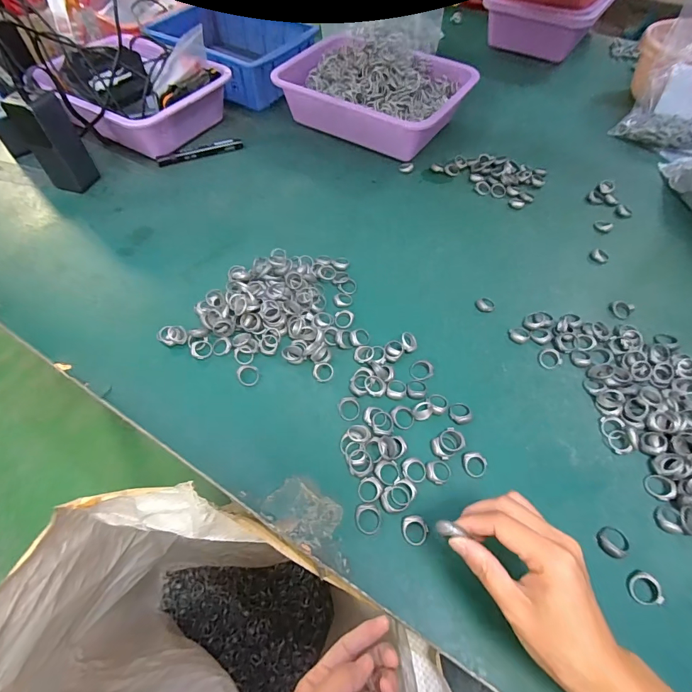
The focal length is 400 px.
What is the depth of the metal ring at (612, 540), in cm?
34.2
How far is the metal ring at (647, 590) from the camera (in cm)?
32.1
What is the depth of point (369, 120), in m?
0.660
